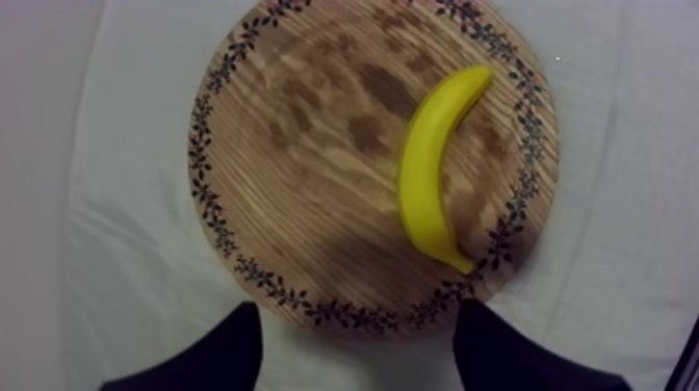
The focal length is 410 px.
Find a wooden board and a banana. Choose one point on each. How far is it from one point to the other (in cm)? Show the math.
Wooden board: pixel (329, 66), depth ≈ 32.4 cm
Banana: pixel (452, 98), depth ≈ 26.8 cm
Difference in the image plane ≈ 9.8 cm
Depth difference = 32.4 - 26.8 = 5.6 cm
Distance = sqrt(difference in the image plane^2 + depth difference^2) = sqrt(9.8^2 + 5.6^2) = 11.3 cm
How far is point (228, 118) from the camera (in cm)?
35.0
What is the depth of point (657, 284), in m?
0.26
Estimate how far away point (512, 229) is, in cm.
28.8
